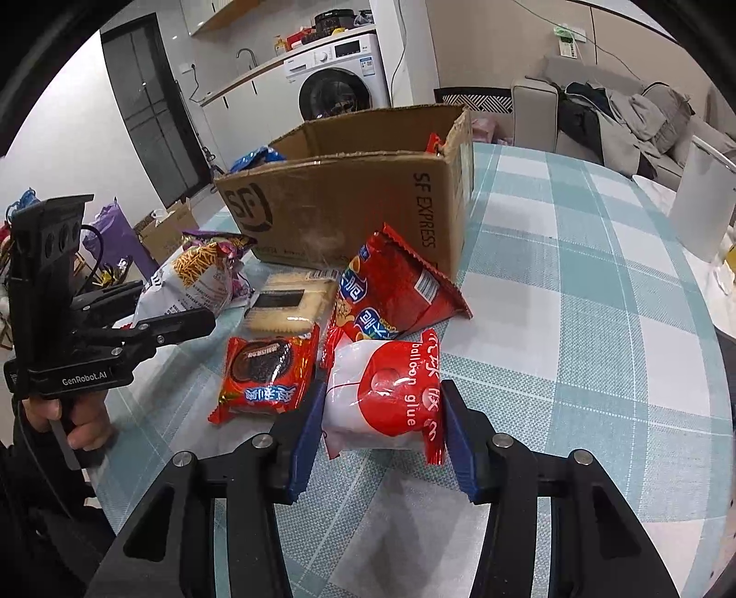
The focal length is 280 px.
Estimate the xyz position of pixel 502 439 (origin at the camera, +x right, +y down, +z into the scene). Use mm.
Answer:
(37, 37, 75)

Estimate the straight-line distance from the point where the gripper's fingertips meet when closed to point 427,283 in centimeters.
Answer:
6.8

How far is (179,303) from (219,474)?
128mm

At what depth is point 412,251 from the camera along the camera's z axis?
5.58 inches

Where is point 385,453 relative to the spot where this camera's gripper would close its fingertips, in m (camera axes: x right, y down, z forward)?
(0.001, 0.034, 0.008)

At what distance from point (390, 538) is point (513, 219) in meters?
0.278

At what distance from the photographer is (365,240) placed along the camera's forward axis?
0.617 ft

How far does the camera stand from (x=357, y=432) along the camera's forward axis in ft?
0.340

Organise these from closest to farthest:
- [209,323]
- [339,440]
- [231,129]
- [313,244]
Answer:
[339,440] < [209,323] < [313,244] < [231,129]

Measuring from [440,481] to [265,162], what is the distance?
24.0 cm

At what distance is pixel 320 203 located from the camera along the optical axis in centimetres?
17.5

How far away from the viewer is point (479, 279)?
204 mm

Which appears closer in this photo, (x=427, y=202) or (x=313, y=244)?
(x=427, y=202)

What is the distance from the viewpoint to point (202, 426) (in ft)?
0.532

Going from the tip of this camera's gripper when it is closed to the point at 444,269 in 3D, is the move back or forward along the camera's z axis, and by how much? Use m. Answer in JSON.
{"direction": "forward", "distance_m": 0.054}

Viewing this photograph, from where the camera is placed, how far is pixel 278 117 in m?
1.535

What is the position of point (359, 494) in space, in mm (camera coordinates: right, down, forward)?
(-11, 90, 125)

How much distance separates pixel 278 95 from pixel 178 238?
3.844 feet

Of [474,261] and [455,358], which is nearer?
[455,358]

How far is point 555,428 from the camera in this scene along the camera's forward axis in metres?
0.125

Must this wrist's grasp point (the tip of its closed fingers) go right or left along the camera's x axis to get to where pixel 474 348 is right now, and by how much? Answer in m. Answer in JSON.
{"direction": "right", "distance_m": 0.057}

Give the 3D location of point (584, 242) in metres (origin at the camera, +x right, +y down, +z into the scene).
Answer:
(0.193, -0.073, 0.211)

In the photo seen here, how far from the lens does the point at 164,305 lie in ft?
0.465

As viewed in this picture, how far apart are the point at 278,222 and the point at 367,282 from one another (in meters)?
0.108

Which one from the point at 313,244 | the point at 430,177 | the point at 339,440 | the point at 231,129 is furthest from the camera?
the point at 231,129

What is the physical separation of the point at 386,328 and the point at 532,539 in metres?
0.130

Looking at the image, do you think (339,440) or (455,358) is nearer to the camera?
(339,440)
